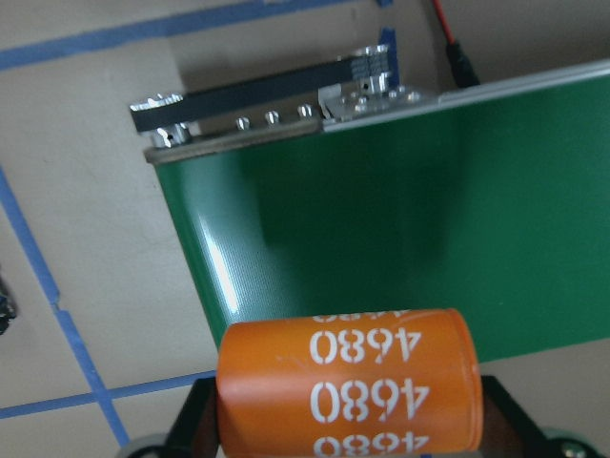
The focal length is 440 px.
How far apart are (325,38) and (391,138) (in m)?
0.086

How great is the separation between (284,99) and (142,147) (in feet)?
0.341

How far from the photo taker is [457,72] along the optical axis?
0.252m

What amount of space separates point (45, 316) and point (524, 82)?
1.053 ft

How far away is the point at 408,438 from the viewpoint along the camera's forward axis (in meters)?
0.132

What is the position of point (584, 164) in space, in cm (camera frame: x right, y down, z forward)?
(12.9, -3.1, 20.5)

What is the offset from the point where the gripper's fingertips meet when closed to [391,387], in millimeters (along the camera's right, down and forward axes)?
(12, -11, -29)

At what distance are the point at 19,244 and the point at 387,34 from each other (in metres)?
0.258

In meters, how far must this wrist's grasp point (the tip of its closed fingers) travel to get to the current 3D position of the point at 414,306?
0.084

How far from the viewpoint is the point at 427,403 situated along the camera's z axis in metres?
0.130

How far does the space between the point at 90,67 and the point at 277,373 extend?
20.3 cm

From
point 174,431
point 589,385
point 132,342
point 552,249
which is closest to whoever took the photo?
point 174,431

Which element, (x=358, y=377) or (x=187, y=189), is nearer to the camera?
(x=358, y=377)

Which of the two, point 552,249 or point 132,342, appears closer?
point 552,249

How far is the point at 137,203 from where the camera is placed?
275 millimetres

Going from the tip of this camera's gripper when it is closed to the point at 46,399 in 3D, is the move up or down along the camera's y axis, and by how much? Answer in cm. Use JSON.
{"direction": "down", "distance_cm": 6.9}

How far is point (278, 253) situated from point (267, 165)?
43mm

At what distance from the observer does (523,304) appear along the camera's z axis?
234 millimetres

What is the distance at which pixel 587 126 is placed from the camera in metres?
0.198

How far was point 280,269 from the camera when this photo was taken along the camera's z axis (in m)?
0.217

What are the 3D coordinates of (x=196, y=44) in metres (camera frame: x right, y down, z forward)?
(-0.060, -0.102, 0.241)

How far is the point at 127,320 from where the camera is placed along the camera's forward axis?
309 millimetres

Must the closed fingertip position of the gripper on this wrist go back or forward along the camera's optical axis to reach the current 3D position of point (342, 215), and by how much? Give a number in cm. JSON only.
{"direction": "forward", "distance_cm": 4.7}

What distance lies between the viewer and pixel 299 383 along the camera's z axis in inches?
5.26

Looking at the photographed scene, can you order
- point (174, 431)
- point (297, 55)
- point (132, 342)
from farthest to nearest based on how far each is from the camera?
point (132, 342) > point (297, 55) > point (174, 431)

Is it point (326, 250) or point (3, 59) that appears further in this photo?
point (3, 59)

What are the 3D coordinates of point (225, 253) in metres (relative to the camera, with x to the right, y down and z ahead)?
(-0.039, 0.011, 0.211)
